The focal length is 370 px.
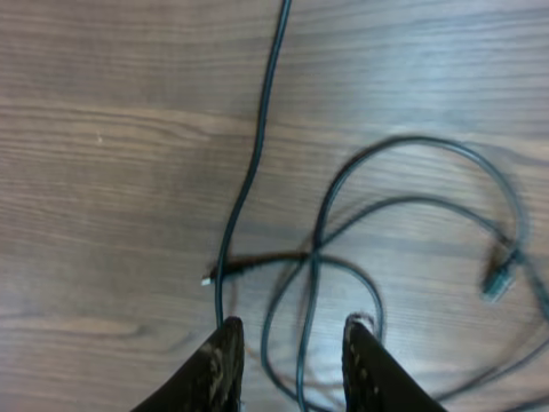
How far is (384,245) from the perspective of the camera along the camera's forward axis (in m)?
0.24

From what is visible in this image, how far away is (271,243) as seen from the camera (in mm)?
256

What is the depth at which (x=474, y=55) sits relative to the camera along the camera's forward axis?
8.17 inches

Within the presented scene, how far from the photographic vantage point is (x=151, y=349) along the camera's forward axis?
0.29 metres

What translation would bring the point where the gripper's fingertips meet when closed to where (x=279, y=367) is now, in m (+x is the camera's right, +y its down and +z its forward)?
(-0.001, 0.089, 0.187)

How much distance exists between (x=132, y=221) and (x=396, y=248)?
0.599 ft

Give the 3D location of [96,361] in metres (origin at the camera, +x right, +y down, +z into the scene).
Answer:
(-0.141, 0.124, 0.303)

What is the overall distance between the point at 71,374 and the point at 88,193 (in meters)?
0.16

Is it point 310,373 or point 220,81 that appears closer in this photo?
point 220,81

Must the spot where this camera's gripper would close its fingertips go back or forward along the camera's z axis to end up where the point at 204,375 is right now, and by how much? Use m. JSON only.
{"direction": "back", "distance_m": 0.030}

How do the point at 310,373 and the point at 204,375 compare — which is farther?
the point at 310,373

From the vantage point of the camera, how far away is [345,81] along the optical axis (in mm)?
221

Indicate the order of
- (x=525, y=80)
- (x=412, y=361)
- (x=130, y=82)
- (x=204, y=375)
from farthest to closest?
(x=412, y=361)
(x=130, y=82)
(x=525, y=80)
(x=204, y=375)

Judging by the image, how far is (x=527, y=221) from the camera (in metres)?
0.23

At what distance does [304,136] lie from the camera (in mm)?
233

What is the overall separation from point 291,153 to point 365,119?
0.167 ft

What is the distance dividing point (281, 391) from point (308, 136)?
196 mm

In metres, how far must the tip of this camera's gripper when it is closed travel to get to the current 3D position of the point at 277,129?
0.16

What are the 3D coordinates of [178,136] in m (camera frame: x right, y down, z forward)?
(-0.061, -0.045, 0.245)

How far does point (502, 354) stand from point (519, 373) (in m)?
0.02

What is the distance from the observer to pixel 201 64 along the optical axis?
0.23 meters

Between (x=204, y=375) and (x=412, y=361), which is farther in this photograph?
(x=412, y=361)

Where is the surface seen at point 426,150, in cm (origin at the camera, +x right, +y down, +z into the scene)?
(9.4, -3.5, 22.5)

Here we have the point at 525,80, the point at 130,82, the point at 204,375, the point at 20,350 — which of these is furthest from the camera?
the point at 20,350

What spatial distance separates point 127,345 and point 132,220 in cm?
10.3

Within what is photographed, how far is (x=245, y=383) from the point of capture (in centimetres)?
29.0

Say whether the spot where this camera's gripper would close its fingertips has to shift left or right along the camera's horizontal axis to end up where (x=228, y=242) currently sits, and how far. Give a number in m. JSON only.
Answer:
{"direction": "left", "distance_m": 0.036}
